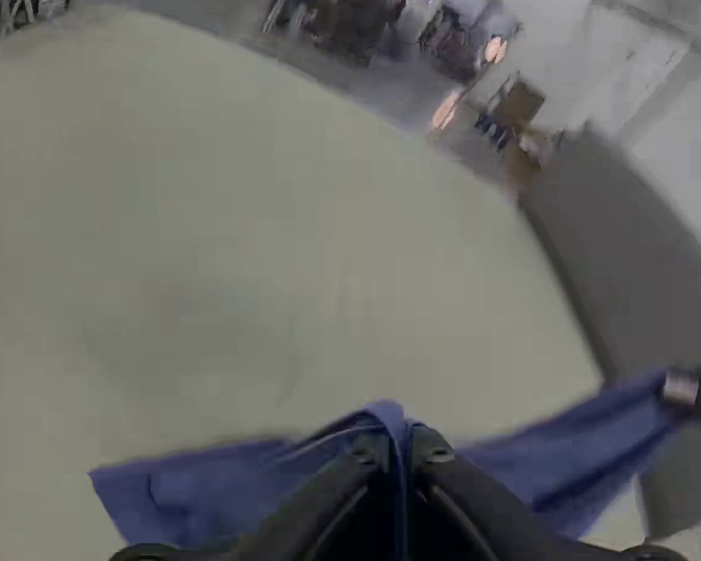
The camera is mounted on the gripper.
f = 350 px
- Please tell me the depth of the spot at pixel 449,109 as seen from the camera. Measure in centimeters.
- 503.3 centimetres.
- Please tell me the depth of the spot at pixel 187,327 as seen from the camera. Measure in centimeters.
- 40.6 centimetres.
- Please tell me the depth of the spot at pixel 224,259 as seen from the camera. Measure in centimeters.
- 49.8 centimetres.
- Please tell me the depth of the spot at pixel 109,228 as seen from the camera. Measure in centimeters.
- 42.4 centimetres.
- Please tell me the depth of the spot at pixel 554,107 as seen from the camera. Measure in centimeters.
- 643.4 centimetres.
